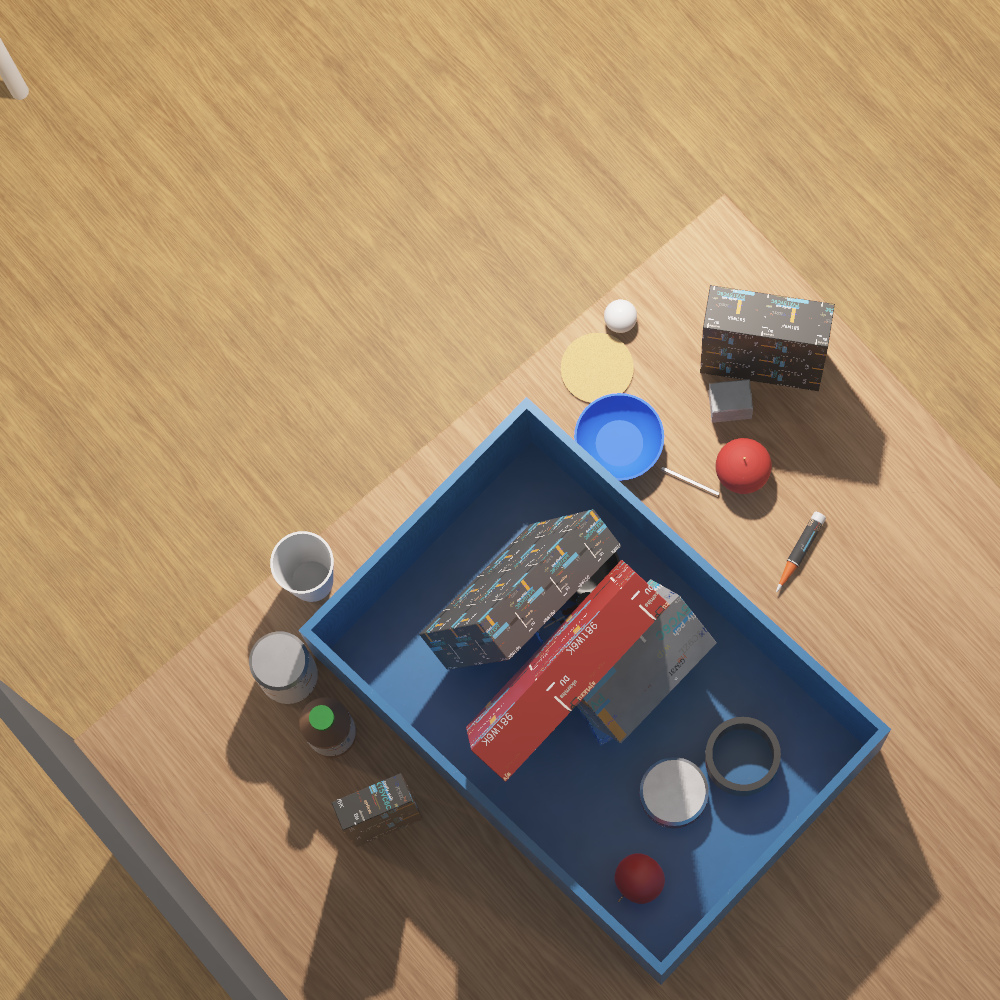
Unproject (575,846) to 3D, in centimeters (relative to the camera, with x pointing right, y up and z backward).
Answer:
(9.4, -43.0, -373.0)

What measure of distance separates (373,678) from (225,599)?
2.493ft

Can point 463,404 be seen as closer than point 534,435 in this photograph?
No

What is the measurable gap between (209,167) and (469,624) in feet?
4.379

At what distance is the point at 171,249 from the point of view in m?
4.632

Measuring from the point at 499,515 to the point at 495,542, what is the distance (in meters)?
0.036

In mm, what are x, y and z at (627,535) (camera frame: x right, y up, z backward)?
(162, -45, -3816)

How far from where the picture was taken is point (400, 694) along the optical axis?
378.4 cm

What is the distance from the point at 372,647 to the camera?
12.465 ft

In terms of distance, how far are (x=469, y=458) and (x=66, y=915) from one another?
45.36 inches

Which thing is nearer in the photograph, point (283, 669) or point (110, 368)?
point (283, 669)

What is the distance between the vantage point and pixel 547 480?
3.837m

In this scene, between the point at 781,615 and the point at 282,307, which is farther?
the point at 282,307

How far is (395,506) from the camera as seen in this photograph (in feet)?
12.606

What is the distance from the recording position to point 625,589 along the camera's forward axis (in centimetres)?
344.9

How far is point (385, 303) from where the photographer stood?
4596 mm

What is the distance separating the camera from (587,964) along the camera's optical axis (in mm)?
3700
